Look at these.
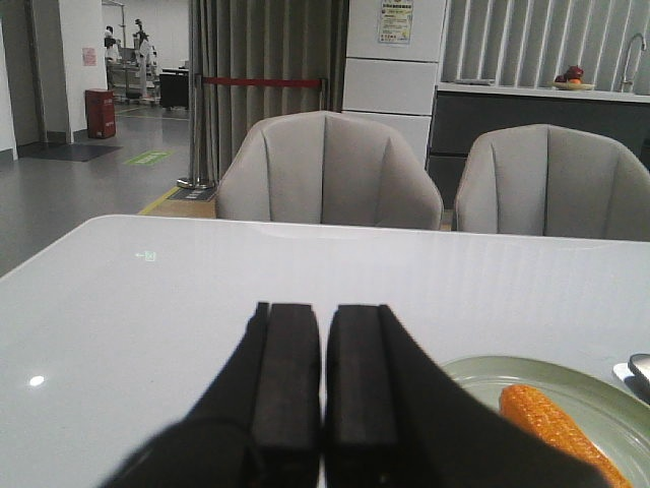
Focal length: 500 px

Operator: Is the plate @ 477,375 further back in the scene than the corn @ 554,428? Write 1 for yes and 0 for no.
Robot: 1
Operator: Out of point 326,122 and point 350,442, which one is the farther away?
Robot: Point 326,122
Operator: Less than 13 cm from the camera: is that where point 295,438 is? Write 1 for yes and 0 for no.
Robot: 1
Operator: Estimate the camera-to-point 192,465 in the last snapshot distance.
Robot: 6.1 cm
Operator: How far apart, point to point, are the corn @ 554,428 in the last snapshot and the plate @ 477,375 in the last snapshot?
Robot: 10.0 cm
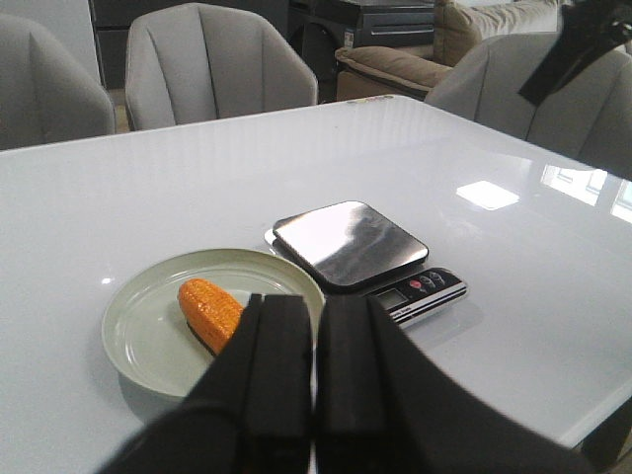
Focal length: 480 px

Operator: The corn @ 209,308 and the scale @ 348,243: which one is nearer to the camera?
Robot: The corn
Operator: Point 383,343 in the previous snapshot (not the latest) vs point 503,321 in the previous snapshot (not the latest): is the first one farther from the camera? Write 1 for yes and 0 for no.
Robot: 0
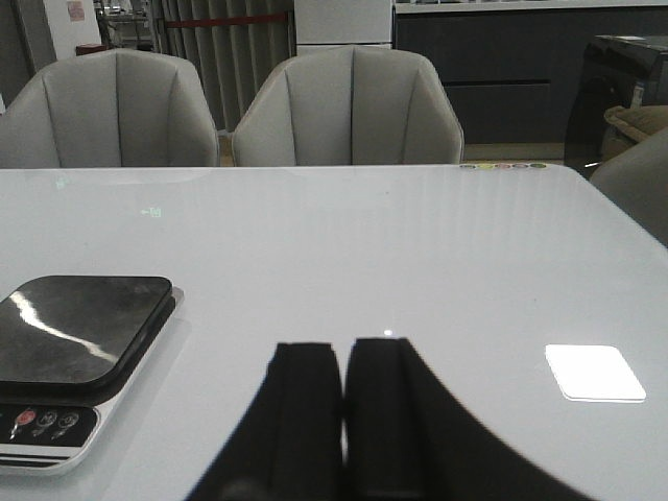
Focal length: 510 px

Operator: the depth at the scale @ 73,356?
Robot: 36.5 cm
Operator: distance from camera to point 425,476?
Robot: 7.3 cm
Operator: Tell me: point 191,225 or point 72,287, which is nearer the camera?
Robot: Point 72,287
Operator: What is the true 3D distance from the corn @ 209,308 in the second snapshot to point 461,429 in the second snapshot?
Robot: 37.5 cm
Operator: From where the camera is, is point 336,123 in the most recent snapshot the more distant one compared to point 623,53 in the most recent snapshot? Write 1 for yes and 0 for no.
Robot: 0
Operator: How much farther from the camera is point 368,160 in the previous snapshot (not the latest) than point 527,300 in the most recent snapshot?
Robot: 35.4 cm
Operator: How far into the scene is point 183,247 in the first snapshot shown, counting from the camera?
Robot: 74.8 cm
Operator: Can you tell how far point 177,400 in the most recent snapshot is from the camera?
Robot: 37.3 cm
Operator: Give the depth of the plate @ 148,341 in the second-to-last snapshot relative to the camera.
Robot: 43.0 cm
